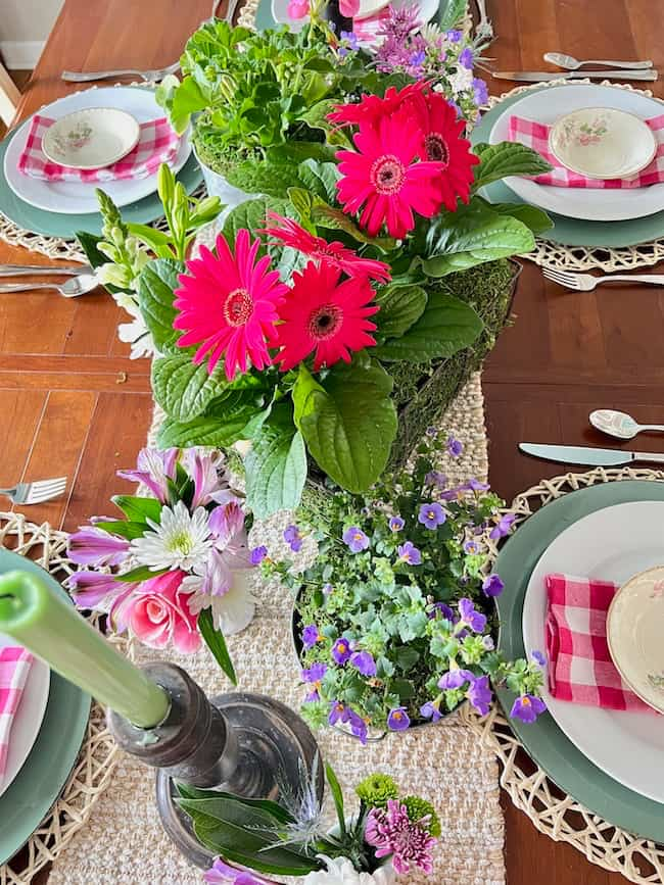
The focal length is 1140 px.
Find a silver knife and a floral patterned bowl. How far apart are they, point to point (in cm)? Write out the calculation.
Silver knife: pixel (573, 76), depth ≈ 171.1 cm
Floral patterned bowl: pixel (602, 143), depth ≈ 158.2 cm
Difference in the image plane ≈ 13.6 cm
Depth difference = 171.1 - 158.2 = 12.9 cm
Total distance = √(difference in the image plane² + depth difference²) = √(13.6² + 12.9²) = 18.7 cm
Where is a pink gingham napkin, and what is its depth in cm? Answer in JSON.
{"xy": [125, 168], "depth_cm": 160.7}
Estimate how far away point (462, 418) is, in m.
1.393
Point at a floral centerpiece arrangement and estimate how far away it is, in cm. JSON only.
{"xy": [401, 603], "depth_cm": 111.0}
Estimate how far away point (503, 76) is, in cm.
171.3
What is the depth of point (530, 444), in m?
1.383
